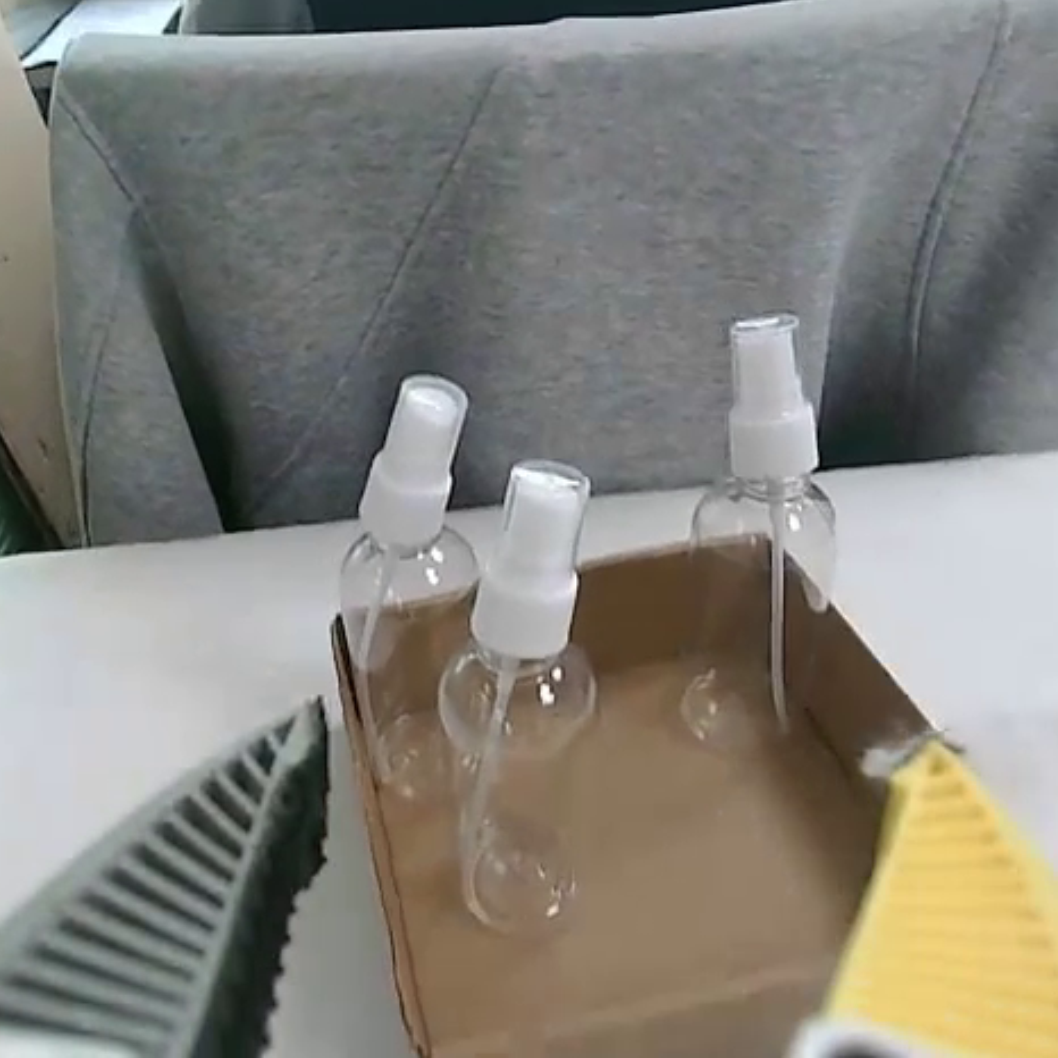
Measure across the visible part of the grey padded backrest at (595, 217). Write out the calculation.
Real size ≈ 21.0 cm
Endpoints: (580, 21), (617, 489)
Apparent size = √((617 − 580)² + (489 − 21)²) = 469 px
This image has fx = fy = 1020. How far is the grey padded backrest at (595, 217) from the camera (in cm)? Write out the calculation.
Distance = focal length × real size / apparent size = 1020 × 21.0 / 469 = 45.7 cm
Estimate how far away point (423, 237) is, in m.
0.43
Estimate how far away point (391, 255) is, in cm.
43.8
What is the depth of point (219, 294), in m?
0.45
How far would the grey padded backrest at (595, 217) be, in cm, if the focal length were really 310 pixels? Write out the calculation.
Distance = focal length × real size / apparent size = 310 × 21.0 / 469 = 13.9 cm
